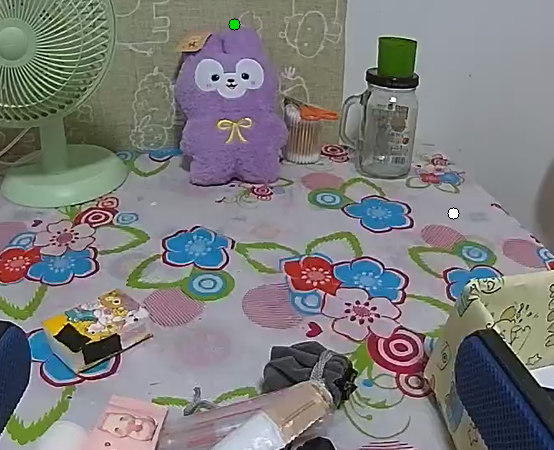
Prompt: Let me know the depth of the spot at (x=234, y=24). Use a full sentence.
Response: Measured from the camera, the spot at (x=234, y=24) is 0.704 m away.

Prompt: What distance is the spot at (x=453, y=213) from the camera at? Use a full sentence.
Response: Judging by eye, the spot at (x=453, y=213) is 0.611 m from the camera.

